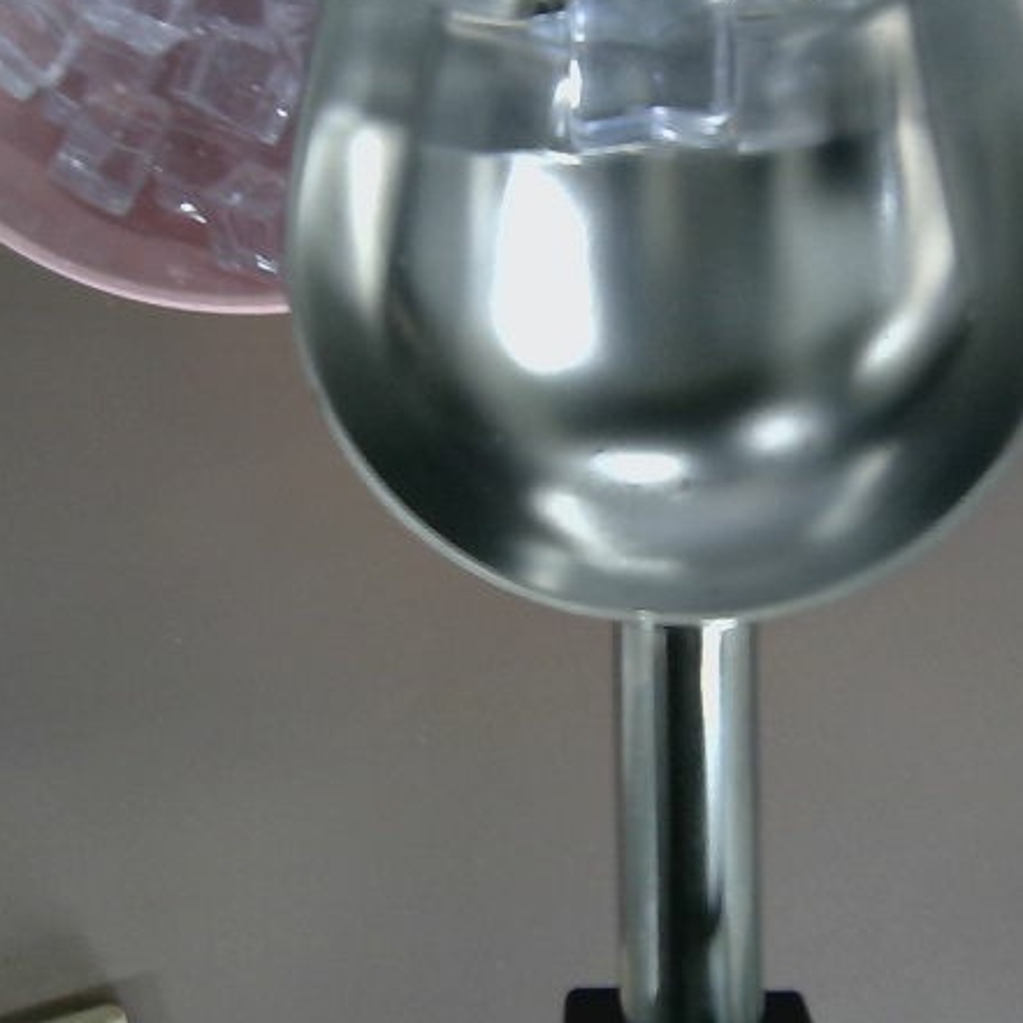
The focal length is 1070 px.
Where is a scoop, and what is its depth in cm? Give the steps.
Position in the image: (673, 388)
Edges: (360, 468), (994, 468)
Size in pixels = 994 − 360 = 634 px
Real size ≈ 7.3 cm
Depth = focal length × real size / size in pixels = 1070 × 7.3 / 634 = 12.3 cm
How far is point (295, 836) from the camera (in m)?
0.311
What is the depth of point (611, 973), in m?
0.305
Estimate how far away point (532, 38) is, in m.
0.130
